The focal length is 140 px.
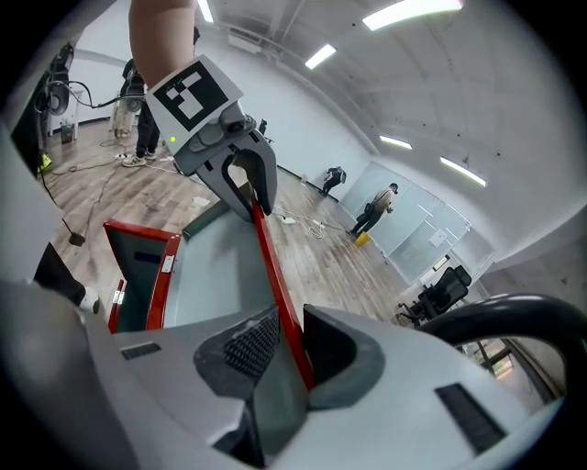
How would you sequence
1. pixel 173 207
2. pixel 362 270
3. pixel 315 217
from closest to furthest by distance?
1. pixel 173 207
2. pixel 362 270
3. pixel 315 217

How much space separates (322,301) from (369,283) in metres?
1.14

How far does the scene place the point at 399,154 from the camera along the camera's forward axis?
392.9cm

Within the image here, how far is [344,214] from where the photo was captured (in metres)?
4.72

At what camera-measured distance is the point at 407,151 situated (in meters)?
3.64

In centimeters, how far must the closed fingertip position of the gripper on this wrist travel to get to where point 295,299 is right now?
94.1

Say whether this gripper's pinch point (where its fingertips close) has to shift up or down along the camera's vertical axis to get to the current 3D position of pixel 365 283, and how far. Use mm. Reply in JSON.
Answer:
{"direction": "down", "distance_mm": 579}

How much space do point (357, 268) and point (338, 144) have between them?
186.72 inches

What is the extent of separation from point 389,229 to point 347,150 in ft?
11.03

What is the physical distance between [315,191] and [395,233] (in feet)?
9.97

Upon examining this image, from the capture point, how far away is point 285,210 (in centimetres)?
203.9

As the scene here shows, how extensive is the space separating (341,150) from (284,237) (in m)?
4.99

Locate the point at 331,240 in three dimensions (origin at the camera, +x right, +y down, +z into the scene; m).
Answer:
(0.620, 0.055, 2.145)

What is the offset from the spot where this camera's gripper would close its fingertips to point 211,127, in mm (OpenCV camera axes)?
(-79, -170, 6)

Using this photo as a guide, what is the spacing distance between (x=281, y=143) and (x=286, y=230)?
3926mm

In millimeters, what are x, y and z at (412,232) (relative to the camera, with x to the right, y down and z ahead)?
(3528, -141, 3338)

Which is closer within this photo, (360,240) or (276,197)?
(276,197)

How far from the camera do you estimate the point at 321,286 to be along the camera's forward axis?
1210 mm

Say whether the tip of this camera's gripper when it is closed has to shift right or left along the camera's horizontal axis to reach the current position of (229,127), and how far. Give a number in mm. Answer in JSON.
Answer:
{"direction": "left", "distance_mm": 59}

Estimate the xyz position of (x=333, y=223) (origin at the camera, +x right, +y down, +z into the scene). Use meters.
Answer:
(0.911, -0.309, 2.999)

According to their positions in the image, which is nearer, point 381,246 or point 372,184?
point 381,246

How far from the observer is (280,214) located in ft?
6.09

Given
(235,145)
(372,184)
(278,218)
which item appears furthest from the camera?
(372,184)

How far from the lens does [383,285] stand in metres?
2.04

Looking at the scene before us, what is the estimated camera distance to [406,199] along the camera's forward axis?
11.842ft

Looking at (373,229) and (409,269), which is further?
(373,229)

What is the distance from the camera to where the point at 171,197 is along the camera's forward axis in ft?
3.18
